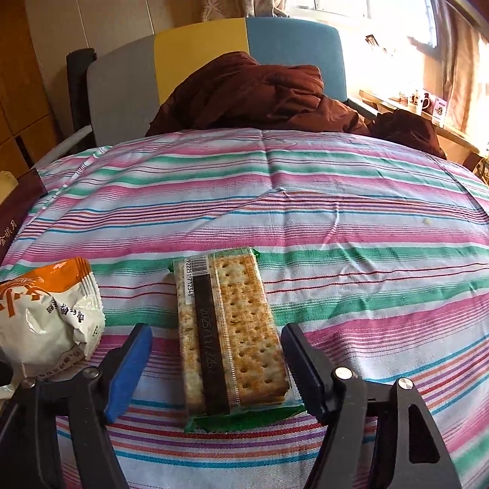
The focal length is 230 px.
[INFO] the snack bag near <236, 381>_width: 2 in
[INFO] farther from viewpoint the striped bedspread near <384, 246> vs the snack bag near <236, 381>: the striped bedspread
